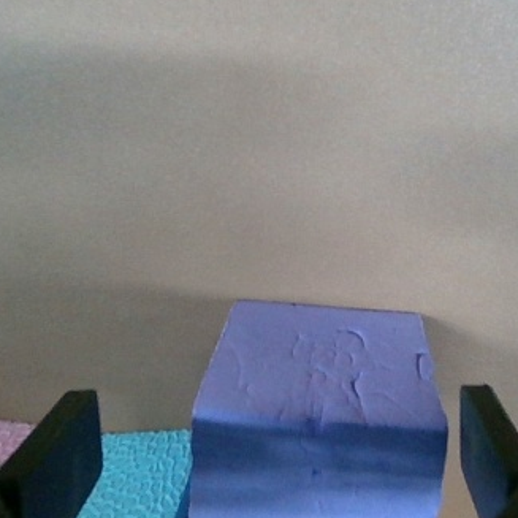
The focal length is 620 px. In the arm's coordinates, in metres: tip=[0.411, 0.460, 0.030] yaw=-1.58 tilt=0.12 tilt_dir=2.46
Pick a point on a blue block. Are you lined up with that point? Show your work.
Blue block: at (320, 426)
Going straight down, the gripper lands at: (281, 395)
Gap right in the picture ≈ 0.013 m
Gap up in the picture ≈ 0.010 m (measured in the arm's xy plane; from this camera angle, the point appears below the landing spot)
Picture right, in the arm's axes = (cos(yaw), sin(yaw)) = (cos(-1.58), sin(-1.58)) = (-0.009, -1.000)
Picture up, in the arm's axes = (-sin(yaw), cos(yaw)) = (1.000, -0.009)
Move = gap right × picture right + gap up × picture up = 0.013 × (-0.009, -1.000) + 0.010 × (1.000, -0.009) = (0.010, -0.013) m
New position = tip + move = (0.411, 0.460) + (0.010, -0.013) = (0.421, 0.447) m
Distance to move = √(0.010² + (-0.013)²) = 0.016 m
Lined up (within 0.02 m)? 0.016 < 0.02, so yes
